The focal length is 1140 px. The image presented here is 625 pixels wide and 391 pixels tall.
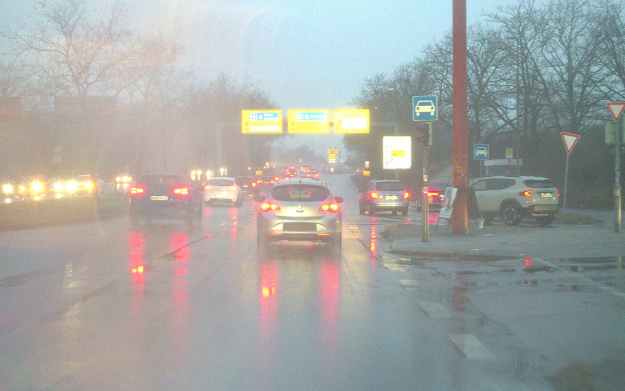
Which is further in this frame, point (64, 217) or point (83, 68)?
point (83, 68)

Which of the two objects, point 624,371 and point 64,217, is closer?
point 624,371

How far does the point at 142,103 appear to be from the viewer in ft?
236

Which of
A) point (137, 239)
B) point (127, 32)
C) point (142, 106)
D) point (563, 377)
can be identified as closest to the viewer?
point (563, 377)

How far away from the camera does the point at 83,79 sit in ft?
186

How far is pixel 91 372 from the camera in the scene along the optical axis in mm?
8958

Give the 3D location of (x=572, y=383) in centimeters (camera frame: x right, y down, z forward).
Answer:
(194, 139, 853)

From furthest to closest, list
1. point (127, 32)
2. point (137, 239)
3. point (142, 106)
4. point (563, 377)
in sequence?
point (142, 106) > point (127, 32) > point (137, 239) > point (563, 377)

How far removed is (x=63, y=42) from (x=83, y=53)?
4.48 metres

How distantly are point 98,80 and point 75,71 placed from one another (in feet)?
4.06

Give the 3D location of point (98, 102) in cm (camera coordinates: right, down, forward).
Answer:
(-1131, -490, 6032)

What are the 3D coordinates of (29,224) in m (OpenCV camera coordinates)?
(-7.62, 0.78, 30.81)

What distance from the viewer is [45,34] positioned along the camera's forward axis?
5879 cm

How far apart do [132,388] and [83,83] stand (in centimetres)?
4991

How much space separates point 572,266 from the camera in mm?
39745

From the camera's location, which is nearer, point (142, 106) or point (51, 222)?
point (51, 222)

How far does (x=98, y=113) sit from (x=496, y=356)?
51636 millimetres

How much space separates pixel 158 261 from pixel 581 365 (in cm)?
2432

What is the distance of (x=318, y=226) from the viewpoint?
2284 cm

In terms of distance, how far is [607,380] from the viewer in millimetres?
8563

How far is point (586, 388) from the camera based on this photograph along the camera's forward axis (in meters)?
8.13

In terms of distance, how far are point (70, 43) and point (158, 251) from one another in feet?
96.4

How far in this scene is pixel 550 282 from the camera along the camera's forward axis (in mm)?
39911
